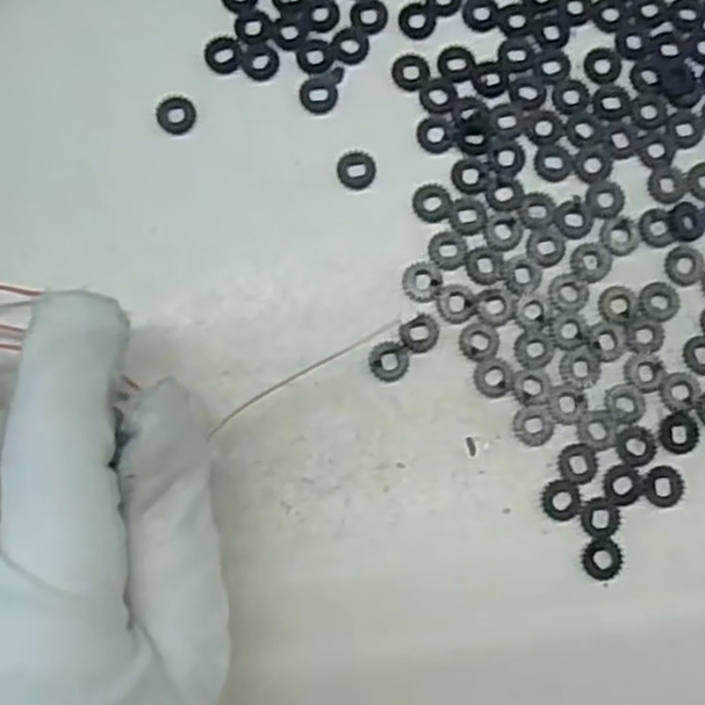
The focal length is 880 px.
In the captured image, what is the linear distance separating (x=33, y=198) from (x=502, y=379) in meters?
0.14

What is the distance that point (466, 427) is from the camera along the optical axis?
9.02 inches

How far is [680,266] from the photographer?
0.23m

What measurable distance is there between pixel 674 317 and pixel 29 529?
165mm

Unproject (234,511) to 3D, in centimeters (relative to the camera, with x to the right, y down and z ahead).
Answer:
(-3.0, 4.1, 22.7)

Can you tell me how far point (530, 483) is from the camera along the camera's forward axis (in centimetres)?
22.4

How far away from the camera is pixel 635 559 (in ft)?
0.73

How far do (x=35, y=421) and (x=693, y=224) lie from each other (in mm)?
172

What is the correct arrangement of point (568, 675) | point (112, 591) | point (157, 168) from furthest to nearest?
point (157, 168), point (568, 675), point (112, 591)

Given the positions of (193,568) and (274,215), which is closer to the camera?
(193,568)

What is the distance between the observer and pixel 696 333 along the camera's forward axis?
0.753 ft

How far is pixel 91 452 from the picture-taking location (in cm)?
18.5

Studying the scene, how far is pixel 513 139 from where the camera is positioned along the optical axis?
239 mm

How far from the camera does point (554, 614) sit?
221mm

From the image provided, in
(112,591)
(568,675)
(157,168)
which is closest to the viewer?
(112,591)

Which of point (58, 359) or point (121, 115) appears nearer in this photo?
point (58, 359)

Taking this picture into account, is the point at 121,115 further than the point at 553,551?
Yes

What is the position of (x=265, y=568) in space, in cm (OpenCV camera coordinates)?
(-2.2, 5.5, 22.4)

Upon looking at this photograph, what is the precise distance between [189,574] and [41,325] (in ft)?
0.21

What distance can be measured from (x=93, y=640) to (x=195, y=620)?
26 mm

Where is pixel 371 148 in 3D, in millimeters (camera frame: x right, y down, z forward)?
(5, -56, 240)

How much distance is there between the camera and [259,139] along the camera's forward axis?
0.24 meters

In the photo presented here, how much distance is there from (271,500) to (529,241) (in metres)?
0.10
